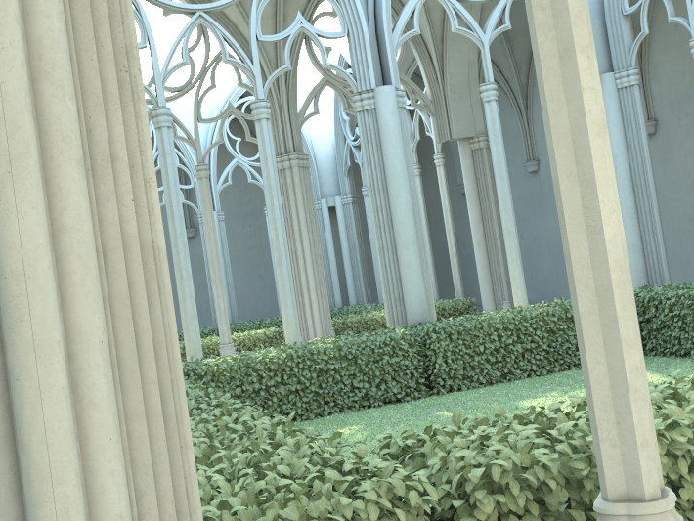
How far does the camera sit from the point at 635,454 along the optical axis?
8.56 ft

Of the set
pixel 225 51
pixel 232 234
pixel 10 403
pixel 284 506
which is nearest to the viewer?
pixel 10 403

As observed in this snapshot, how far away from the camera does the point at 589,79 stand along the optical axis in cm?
264

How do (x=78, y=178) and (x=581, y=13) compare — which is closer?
(x=78, y=178)

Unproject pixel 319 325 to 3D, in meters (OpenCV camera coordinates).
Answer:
(-0.51, 1.17, 15.71)

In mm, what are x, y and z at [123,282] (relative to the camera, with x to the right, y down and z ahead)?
(-551, 55, 2118)

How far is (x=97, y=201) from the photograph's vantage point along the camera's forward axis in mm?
2112

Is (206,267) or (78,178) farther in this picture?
(206,267)

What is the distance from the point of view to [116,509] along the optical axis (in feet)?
6.53

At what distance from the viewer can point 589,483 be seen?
299 centimetres

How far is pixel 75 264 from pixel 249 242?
87.8ft

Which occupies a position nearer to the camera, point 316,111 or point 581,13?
point 581,13

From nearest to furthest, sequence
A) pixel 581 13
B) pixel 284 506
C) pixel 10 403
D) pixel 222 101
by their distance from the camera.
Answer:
pixel 10 403, pixel 581 13, pixel 284 506, pixel 222 101

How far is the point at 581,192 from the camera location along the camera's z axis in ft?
8.71

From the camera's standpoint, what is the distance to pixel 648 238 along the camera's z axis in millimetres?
12696

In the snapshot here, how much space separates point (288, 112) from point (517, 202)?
999 cm

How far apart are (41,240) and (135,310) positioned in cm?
34

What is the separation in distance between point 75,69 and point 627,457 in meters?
1.91

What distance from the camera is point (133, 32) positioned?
2.27 m

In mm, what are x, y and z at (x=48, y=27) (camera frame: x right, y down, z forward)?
(-703, -548, 2010)

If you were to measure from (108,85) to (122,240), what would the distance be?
15.6 inches

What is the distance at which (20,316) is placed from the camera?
186cm

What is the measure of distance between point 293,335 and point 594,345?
8522 millimetres
